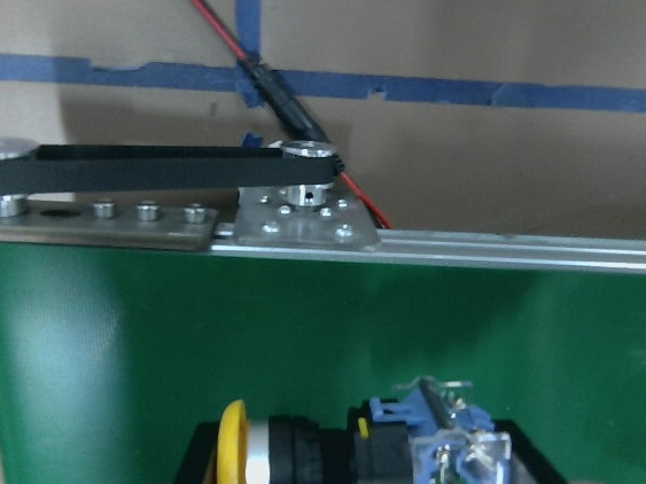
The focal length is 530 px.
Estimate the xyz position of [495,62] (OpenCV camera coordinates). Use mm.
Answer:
(72, -75, 225)

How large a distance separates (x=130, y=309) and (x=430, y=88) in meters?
0.149

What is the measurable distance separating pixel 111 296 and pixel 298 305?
6.0 cm

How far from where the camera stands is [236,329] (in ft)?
0.581

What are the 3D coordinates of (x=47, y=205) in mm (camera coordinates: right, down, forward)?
(-87, -11, 167)

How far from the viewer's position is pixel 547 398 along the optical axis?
7.81 inches

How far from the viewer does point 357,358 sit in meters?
0.185

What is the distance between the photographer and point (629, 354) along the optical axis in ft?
0.638

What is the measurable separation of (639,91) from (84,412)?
0.259 meters

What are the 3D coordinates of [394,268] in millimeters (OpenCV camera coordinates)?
(23, 9, 174)

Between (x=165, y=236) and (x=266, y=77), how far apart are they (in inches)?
3.35

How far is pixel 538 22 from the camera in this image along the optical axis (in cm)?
22.1

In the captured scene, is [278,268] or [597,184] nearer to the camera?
[278,268]

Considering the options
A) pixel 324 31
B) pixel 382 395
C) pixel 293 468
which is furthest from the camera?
pixel 324 31

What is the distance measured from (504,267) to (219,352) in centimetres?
9.9

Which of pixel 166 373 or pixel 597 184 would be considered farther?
pixel 597 184

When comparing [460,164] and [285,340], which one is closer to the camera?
[285,340]

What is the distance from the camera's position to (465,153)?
0.238 meters

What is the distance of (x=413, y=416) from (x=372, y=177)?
0.116 m

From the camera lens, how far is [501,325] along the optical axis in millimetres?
185

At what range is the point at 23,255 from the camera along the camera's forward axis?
161 mm

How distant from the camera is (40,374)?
0.177 metres

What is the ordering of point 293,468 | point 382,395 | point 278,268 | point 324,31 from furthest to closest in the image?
point 324,31 > point 382,395 > point 278,268 > point 293,468
